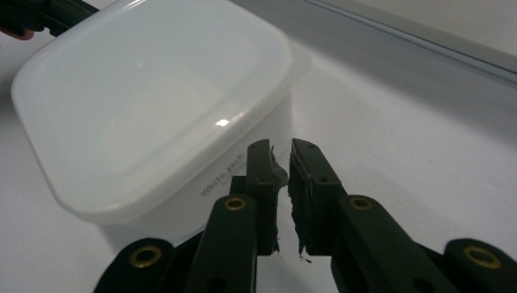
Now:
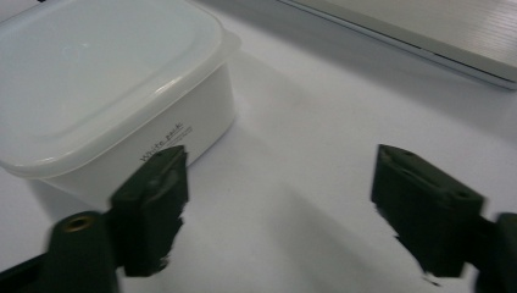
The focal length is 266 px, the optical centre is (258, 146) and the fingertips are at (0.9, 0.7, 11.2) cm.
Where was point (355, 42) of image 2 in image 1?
[426, 61]
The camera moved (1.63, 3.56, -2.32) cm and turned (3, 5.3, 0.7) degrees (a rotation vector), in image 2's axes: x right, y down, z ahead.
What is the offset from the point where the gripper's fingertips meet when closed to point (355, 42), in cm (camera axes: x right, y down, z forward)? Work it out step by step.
Same point in image 1: (426, 61)
Lens distortion: small
With the camera's turn undone = (426, 61) rotated by (-3, -5.3, -0.7) degrees = (390, 78)
Parallax in y = 78 - 42 = 36 px
Pixels from centre = 78 - 146 = -68 px
Depth = (focal length * move down - pixels from centre * move ahead) / parallax = (266 * 3.56 - (-68) * (-2.32)) / 36 = (946.96 - 157.76) / 36 = 789.2 / 36 = 21.9 cm
Right of the camera = (x - centre x) * depth / focal length = (355 - 258) * 21.9 / 266 = 8.0 cm
Down from the camera = (y - centre y) * depth / focal length = (42 - 146) * 21.9 / 266 = -8.6 cm
Offset = (right, down, depth) - fingertips = (8.0, -8.6, 21.9) - (0.9, 0.7, 11.2) = (7.1, -9.3, 10.7) cm
If I closed now, would that point be between the fingertips? no
